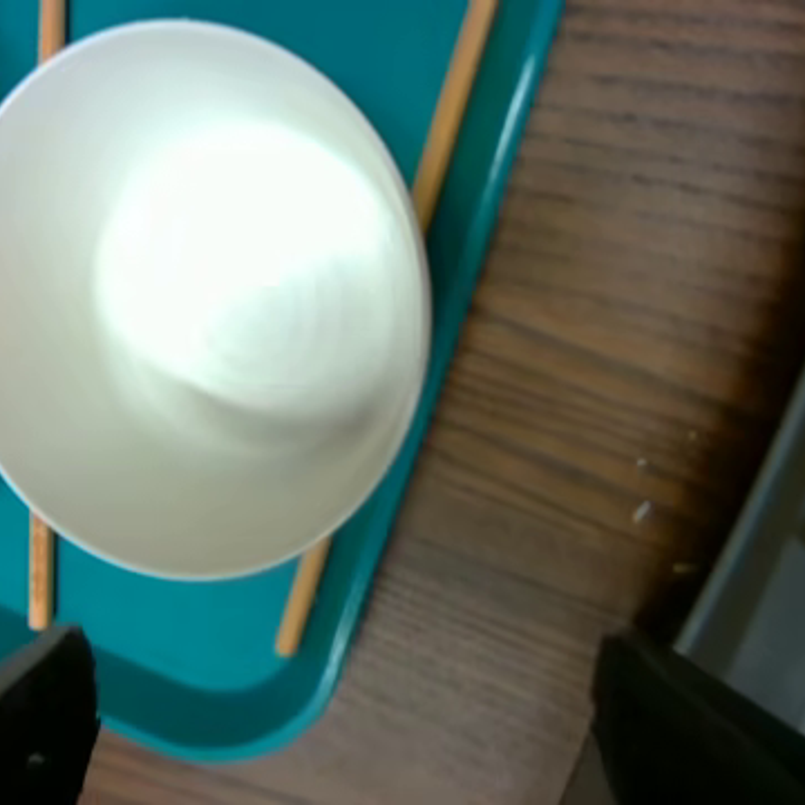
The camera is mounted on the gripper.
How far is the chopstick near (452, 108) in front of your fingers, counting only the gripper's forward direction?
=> 11.9 cm.
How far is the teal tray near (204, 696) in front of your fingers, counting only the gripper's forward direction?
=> 9.8 cm.
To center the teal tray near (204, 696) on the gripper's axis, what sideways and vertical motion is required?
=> Left 4.5 cm, down 11.0 cm.
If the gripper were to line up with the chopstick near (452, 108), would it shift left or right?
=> Right.
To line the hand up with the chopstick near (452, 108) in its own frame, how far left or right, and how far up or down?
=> Right 2.6 cm, up 6.2 cm.
